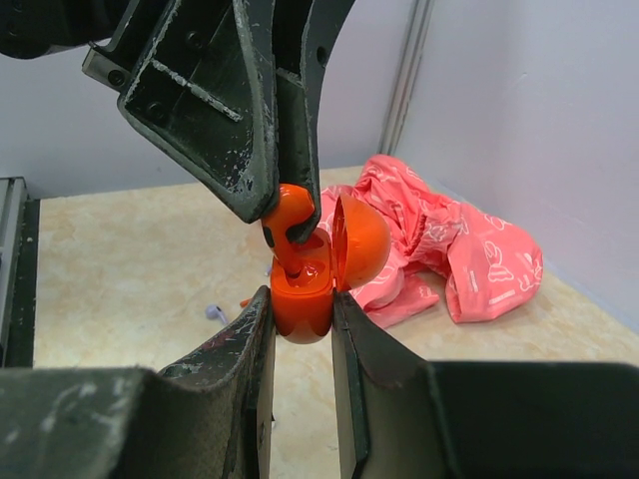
Operator: Kindly provide the distance between the spot at pixel column 268, row 299 and the red charging case at column 303, row 299. I need it in centimeters. Format: JSON
Robot: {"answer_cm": 1.8}
Operator: Report the point-to-point distance between the spot at pixel column 374, row 18 and the spot at pixel column 487, row 24. I need it in centimeters. Format: JSON
Robot: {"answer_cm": 21.0}
Operator: Camera distance of the red charging case at column 303, row 299 (centimeters)? Format: JSON
Robot: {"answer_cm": 11.7}
Operator: Identify whichever of the spot at pixel column 268, row 299 and the spot at pixel column 374, row 18 lies farther from the camera. Format: JSON
Robot: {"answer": "spot at pixel column 374, row 18"}
Operator: Distance of the spot at pixel column 410, row 120 relative to the spot at pixel column 250, row 83 (centimeters)? Format: JSON
Robot: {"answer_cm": 83.7}
Operator: How far into the scene is the spot at pixel column 410, row 120, counting from the camera (centimeters)? Format: JSON
Robot: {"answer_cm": 89.2}
Operator: Compute the depth of the spot at pixel column 250, row 83 in camera coordinates. I need it in centimeters. Format: JSON
Robot: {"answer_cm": 12.2}
